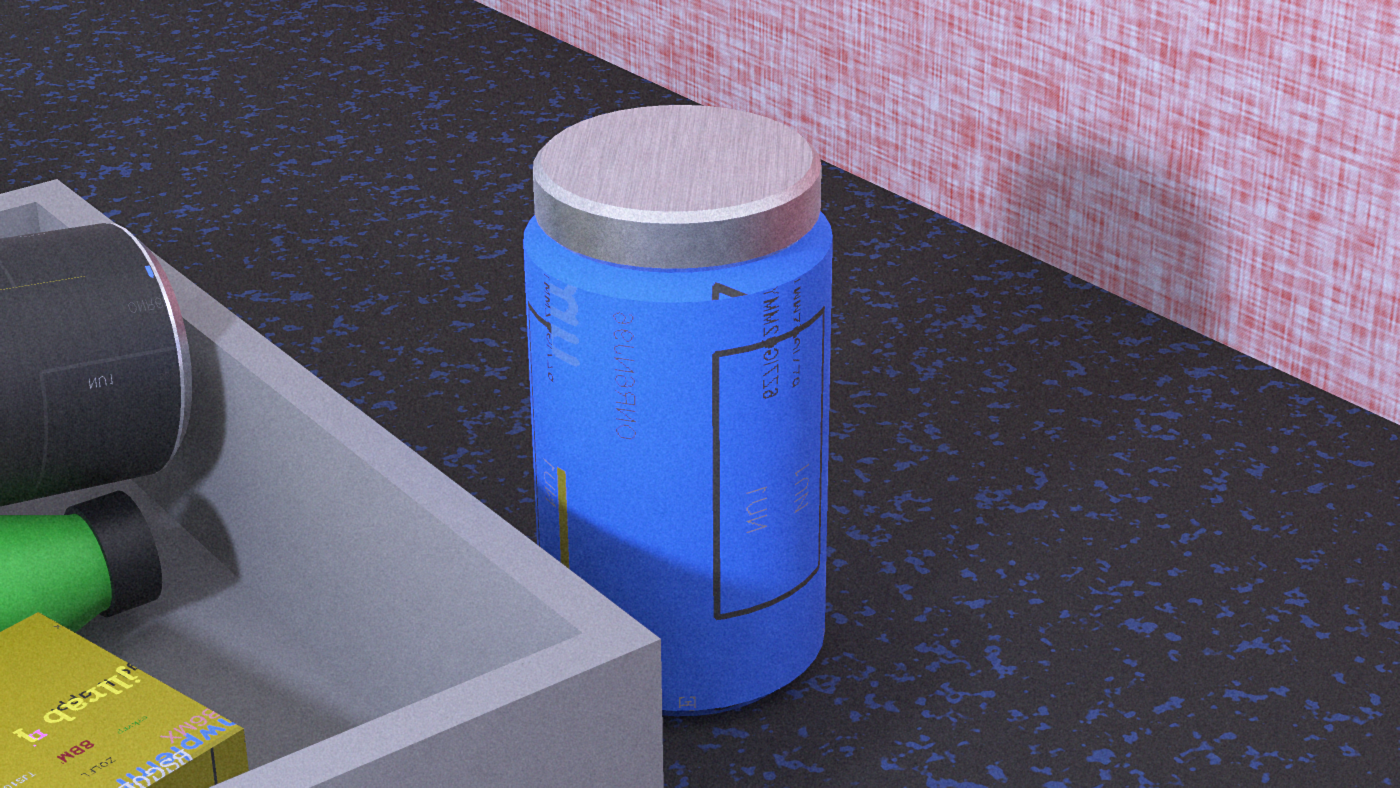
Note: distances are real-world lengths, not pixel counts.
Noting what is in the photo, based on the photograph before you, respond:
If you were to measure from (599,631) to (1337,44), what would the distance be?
1.066 ft

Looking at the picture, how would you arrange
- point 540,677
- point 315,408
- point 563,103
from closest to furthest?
point 540,677 → point 315,408 → point 563,103

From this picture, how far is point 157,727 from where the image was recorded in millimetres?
558

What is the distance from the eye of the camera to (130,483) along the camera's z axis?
71.2 cm

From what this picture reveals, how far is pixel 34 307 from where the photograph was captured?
0.599 m

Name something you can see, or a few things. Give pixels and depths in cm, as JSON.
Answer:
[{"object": "jar", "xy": [686, 387], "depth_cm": 56.5}]

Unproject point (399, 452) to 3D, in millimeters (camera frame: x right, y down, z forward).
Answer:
(-70, 14, 582)

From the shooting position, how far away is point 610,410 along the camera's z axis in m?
0.572

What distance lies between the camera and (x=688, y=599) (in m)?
0.592

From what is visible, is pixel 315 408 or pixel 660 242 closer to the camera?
pixel 660 242

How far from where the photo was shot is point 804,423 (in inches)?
23.09

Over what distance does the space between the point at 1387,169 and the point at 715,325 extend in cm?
25.6

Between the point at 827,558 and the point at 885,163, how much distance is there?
0.828ft

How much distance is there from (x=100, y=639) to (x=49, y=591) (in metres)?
0.036

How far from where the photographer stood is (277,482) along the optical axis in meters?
0.625

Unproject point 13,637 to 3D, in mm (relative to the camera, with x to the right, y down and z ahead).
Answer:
(-163, 58, 591)

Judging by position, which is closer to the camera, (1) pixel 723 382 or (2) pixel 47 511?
(1) pixel 723 382

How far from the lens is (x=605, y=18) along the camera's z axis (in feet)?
3.302
